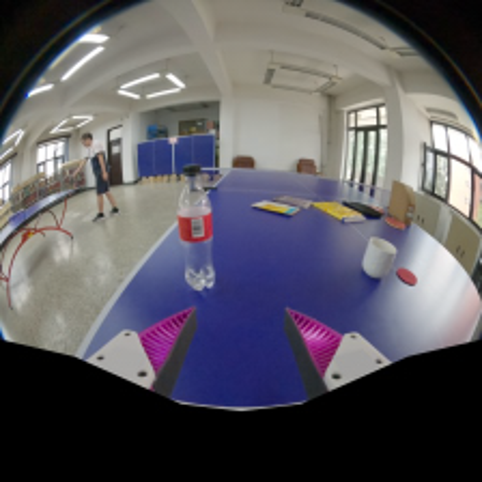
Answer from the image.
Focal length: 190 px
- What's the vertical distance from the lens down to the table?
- roughly 265 mm
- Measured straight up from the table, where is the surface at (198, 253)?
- roughly 94 mm
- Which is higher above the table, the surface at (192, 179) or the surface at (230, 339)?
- the surface at (192, 179)
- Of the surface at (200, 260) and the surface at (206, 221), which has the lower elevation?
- the surface at (200, 260)
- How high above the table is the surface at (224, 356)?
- roughly 0 mm
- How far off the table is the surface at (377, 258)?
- roughly 62 mm
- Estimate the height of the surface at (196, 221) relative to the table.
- roughly 155 mm
